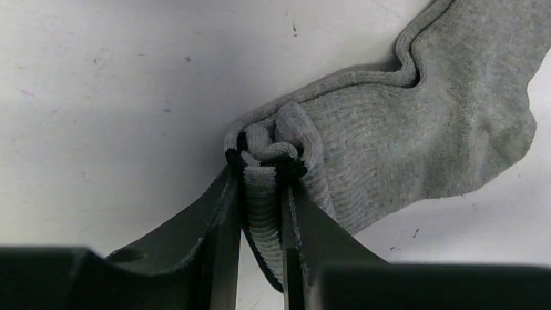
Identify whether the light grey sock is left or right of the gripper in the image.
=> right
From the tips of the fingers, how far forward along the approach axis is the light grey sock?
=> 0.025 meters
